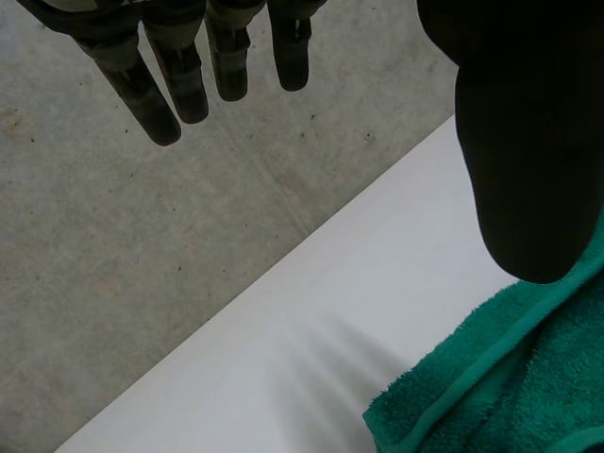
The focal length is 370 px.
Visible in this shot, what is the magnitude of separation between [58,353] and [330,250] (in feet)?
1.455

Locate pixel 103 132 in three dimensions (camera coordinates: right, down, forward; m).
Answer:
(-0.299, -0.145, 0.551)

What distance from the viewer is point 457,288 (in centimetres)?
33.9

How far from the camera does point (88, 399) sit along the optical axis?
0.578 metres

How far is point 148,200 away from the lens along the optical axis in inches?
22.94

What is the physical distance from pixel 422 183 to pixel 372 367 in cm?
32.7

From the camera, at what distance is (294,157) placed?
66.4 centimetres

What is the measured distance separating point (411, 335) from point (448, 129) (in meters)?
0.512

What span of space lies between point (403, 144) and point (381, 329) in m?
0.483

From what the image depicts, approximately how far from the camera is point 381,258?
1.543 ft

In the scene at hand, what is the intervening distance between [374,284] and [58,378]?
0.501 meters

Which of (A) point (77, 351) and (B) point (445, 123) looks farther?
(B) point (445, 123)

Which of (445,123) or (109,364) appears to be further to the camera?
(445,123)

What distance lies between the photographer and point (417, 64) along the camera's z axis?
740 millimetres

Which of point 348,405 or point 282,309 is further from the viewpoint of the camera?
point 282,309

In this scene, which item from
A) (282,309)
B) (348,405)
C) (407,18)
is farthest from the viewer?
(407,18)

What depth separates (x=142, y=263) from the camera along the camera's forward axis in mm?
588

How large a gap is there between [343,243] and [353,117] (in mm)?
267

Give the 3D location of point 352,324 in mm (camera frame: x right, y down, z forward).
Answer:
(54, 103, 405)

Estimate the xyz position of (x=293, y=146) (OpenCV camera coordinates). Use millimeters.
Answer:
(-18, -148, 661)

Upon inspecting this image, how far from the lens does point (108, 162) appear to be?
0.557 m

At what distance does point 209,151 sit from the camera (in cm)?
60.9

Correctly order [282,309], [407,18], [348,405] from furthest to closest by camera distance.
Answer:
[407,18] → [282,309] → [348,405]
